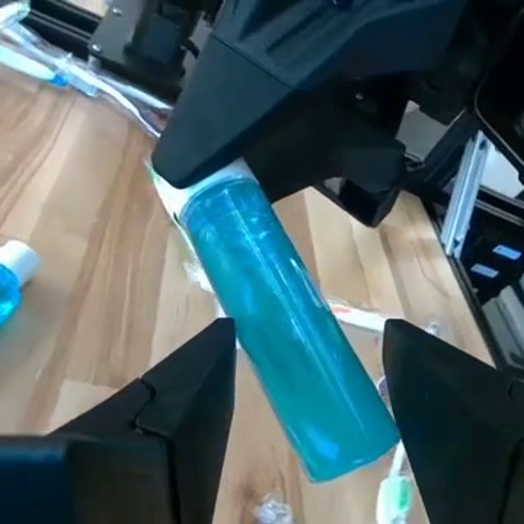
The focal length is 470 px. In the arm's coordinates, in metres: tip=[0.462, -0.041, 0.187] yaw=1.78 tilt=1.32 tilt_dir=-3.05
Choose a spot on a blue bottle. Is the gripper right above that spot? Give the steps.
Blue bottle: pixel (283, 342)
Going straight down, the gripper lands at: (306, 351)
Error right in the picture ≈ -0.006 m
Error up in the picture ≈ 0.002 m
Picture right, in the arm's axes = (cos(yaw), sin(yaw)) = (cos(1.78), sin(1.78)) = (-0.208, 0.978)
Picture up, in the arm's axes = (-sin(yaw), cos(yaw)) = (-0.978, -0.208)
Move = error right * picture right + error up * picture up = -0.006 * (-0.208, 0.978) + 0.002 * (-0.978, -0.208) = (-0.001, -0.006) m
Goal = tip + move = (0.462, -0.041) + (-0.001, -0.006) = (0.461, -0.047) m
Distance to move = sqrt((-0.001)^2 + (-0.006)^2) = 0.006 m
Lined up (within 0.02 m)? 0.006 < 0.02, so yes
